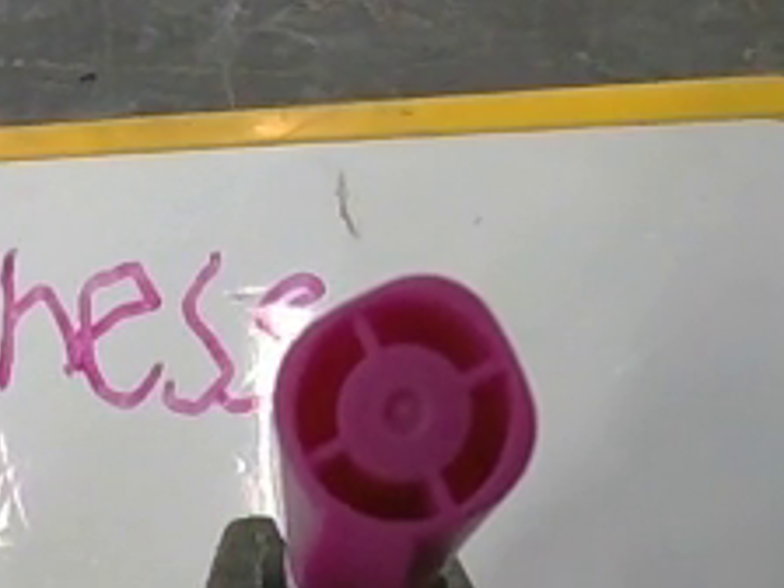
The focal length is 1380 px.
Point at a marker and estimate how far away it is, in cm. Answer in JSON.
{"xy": [404, 400], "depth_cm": 7.0}
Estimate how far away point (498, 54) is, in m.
0.395
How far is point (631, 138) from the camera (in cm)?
19.5
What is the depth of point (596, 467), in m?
0.203
